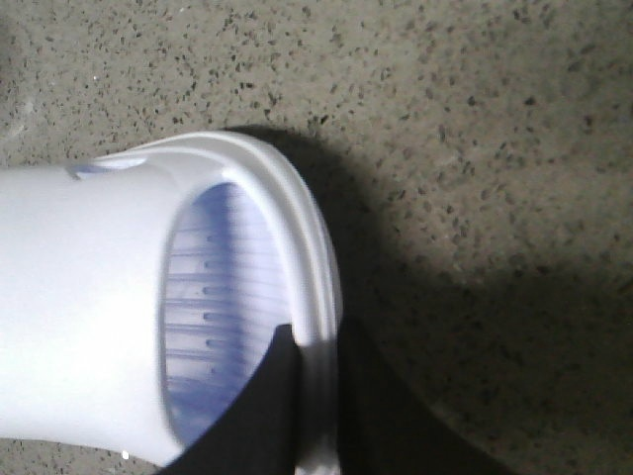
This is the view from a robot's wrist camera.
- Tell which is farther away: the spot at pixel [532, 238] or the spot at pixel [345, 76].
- the spot at pixel [345, 76]
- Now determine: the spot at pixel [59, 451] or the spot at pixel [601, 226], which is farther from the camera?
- the spot at pixel [59, 451]
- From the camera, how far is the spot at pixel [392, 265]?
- approximately 5.5 inches
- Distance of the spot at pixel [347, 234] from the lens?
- approximately 5.8 inches
